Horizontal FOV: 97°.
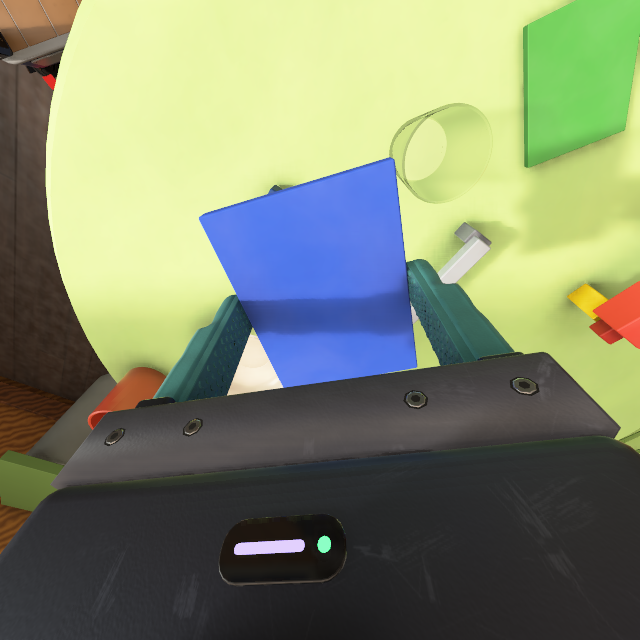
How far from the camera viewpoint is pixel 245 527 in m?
0.044

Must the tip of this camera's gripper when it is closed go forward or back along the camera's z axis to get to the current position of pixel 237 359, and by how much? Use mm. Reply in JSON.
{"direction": "back", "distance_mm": 19}

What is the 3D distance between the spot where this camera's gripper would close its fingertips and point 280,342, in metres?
0.038

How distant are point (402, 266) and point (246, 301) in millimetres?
80

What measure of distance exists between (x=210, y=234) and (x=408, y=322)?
0.108m

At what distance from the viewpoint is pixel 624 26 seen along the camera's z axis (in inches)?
9.19

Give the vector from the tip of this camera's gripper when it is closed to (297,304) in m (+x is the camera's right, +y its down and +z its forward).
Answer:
(-0.014, 0.006, -0.005)

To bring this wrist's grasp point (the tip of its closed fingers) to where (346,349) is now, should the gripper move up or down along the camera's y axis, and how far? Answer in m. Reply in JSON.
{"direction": "down", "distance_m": 0.031}

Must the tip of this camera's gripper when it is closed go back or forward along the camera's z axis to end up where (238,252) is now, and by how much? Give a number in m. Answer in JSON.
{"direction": "back", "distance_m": 0.021}

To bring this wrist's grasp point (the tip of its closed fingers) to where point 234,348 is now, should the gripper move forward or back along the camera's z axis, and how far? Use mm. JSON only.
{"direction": "back", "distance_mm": 19}

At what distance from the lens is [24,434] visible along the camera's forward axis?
1503mm

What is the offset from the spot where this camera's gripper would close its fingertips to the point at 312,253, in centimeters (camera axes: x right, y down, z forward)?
(-0.6, -1.7, -2.1)

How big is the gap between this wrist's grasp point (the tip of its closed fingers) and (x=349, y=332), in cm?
2.6

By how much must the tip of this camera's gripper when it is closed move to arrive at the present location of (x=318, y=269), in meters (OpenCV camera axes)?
(-0.003, -0.010, -0.017)

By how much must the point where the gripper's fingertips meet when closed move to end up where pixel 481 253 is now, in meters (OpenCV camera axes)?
(0.175, -0.059, 0.156)

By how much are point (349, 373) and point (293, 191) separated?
108mm

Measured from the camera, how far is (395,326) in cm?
15.3

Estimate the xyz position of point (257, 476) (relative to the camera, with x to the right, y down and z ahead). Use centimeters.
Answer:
(-1.1, 2.9, 5.1)

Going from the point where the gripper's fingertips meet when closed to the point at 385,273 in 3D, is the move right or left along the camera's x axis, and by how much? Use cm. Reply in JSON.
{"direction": "right", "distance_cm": 2.9}

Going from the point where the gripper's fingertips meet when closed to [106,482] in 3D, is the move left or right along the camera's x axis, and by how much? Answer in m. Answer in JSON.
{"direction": "left", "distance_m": 0.047}
